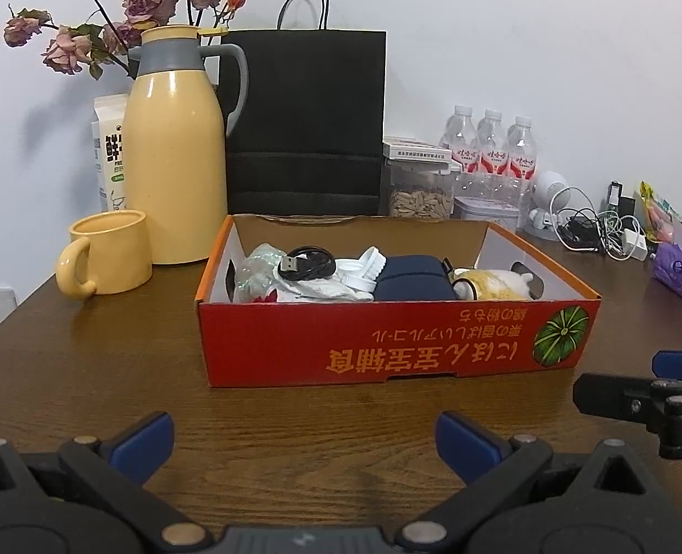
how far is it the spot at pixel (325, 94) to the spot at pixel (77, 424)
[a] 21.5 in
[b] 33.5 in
[a] 21.5 in
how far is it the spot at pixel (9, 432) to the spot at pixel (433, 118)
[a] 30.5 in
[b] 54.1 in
[a] 30.5 in
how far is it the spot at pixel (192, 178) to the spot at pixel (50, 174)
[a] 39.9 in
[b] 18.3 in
[b] 18.3 in
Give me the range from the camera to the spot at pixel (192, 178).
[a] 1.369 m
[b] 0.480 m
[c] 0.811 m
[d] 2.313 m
[b] 0.480 m
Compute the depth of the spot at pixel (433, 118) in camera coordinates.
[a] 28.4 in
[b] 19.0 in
[a] 28.4 in
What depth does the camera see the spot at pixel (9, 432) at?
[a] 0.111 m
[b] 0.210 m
[b] 0.210 m
